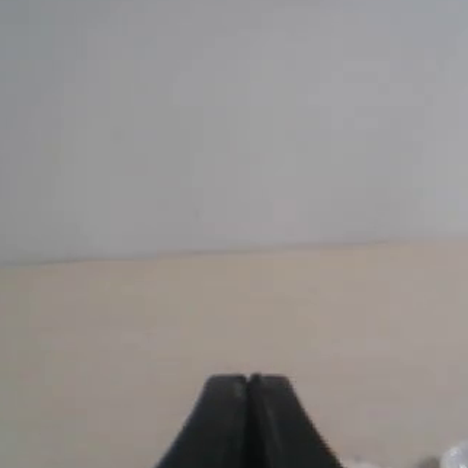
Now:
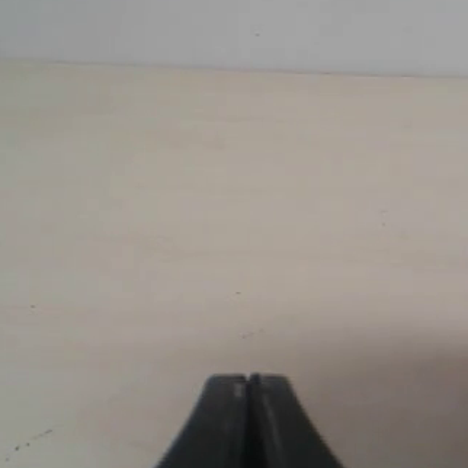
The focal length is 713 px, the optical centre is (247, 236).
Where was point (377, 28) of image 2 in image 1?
[48, 228]
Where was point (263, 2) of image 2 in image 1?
out of view
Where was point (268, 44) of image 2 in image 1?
out of view
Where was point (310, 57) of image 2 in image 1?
out of view
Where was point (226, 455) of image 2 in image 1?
on the gripper
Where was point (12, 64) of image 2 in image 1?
out of view
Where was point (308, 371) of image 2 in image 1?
out of view
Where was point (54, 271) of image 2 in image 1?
out of view
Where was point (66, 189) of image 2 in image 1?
out of view
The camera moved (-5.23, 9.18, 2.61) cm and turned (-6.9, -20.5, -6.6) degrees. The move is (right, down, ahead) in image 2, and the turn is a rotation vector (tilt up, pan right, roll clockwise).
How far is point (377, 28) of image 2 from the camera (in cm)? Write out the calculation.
Same point in image 1: (48, 228)
Lens distortion: small
Without the rotation = (48, 228) rotated by (6.9, 20.5, 6.6) degrees = (314, 135)
Shift in y = 135 - 28 = 107 px
Pixels from centre = 135 - 236 = -101 px
Depth = (focal length × move down - pixels from centre × move ahead) / shift = (713 × 9.18 - (-101) × 2.61) / 107 = (6545.34 - (-263.61)) / 107 = 6808.95 / 107 = 63.6 cm
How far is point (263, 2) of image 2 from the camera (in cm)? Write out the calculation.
Same point in image 1: out of view, so can't triangulate
Estimated depth ≈ 63.5 cm
